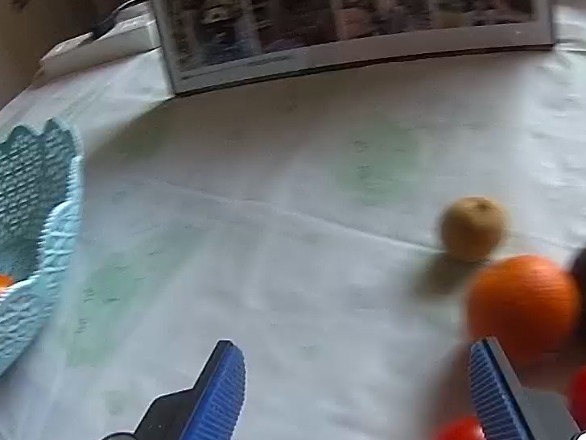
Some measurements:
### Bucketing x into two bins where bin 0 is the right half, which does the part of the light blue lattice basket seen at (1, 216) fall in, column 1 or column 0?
column 1

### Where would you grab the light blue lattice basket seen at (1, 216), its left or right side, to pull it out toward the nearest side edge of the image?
left

